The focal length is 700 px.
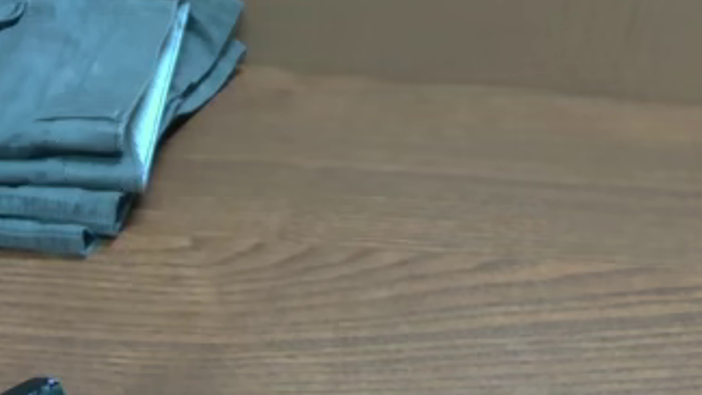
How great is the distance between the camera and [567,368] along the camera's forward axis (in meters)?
0.332

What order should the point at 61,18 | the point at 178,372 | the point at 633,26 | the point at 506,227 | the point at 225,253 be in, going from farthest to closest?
the point at 633,26, the point at 61,18, the point at 506,227, the point at 225,253, the point at 178,372

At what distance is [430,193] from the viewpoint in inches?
17.98

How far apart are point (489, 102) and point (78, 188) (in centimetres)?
33.5

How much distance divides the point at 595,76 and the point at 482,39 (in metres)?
0.108

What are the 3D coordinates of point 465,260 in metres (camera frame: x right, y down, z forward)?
(0.066, 0.036, 0.401)

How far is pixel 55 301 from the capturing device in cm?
35.5

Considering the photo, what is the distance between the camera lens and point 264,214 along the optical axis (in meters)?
0.427

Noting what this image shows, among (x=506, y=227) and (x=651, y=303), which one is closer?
(x=651, y=303)

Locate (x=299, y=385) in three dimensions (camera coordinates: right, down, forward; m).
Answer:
(-0.022, 0.083, 0.318)

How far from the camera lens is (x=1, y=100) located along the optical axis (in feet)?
1.315

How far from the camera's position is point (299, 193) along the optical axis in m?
0.448

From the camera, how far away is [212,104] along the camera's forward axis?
546 mm

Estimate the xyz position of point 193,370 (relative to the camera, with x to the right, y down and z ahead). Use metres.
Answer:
(-0.069, 0.076, 0.321)

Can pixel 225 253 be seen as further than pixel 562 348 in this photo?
Yes

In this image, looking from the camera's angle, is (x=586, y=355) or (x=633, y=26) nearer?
(x=586, y=355)

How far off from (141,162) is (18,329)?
11.0cm

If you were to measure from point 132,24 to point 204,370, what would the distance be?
10.18 inches

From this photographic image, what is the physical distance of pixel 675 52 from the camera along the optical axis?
587 millimetres

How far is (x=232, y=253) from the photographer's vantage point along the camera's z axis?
393 mm

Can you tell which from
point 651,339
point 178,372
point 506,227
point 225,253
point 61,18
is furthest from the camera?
point 61,18

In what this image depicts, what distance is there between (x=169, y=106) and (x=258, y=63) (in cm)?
15.1

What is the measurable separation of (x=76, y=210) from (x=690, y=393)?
320 mm
